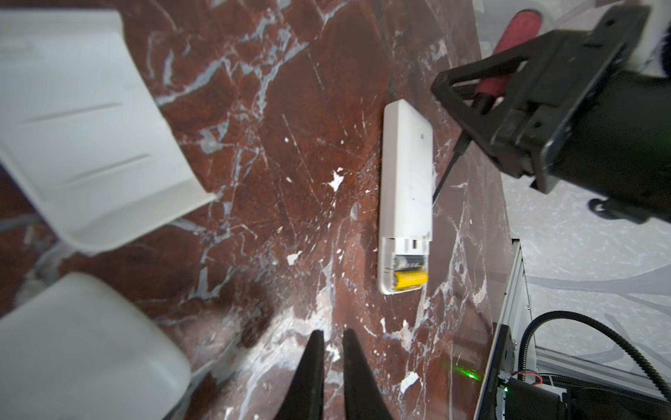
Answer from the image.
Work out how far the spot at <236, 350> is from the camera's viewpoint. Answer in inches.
3.8 inches from the camera.
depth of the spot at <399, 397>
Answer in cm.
The spot at <399, 397> sits about 17.3 centimeters away.
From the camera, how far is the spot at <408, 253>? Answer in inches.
Approximately 6.3 inches.
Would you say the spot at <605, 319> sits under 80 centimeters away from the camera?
Yep.
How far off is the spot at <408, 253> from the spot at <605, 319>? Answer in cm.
Best guess: 61.5 centimeters.
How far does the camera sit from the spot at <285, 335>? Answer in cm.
The spot at <285, 335> sits about 11.2 centimeters away.
